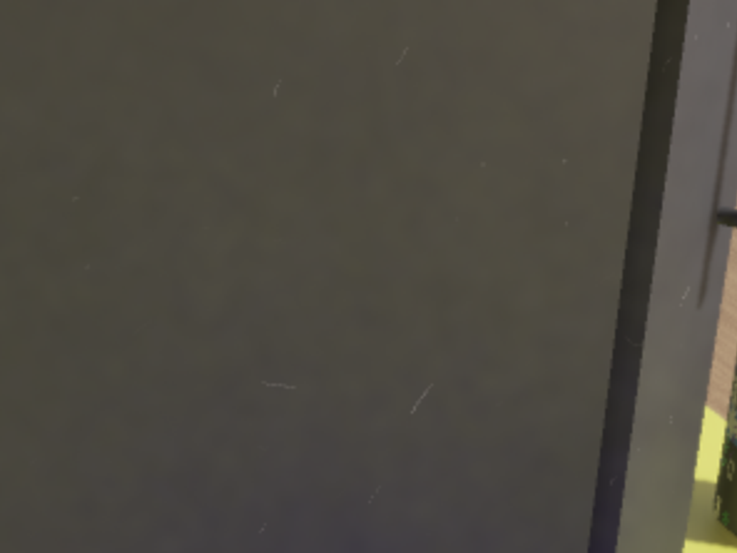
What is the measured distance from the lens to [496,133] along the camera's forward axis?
0.697 meters

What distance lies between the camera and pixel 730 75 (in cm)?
78.0

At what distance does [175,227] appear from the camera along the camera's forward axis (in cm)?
67.3

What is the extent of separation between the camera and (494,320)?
0.732m

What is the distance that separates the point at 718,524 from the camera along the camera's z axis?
1012 mm

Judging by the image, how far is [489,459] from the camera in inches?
29.97
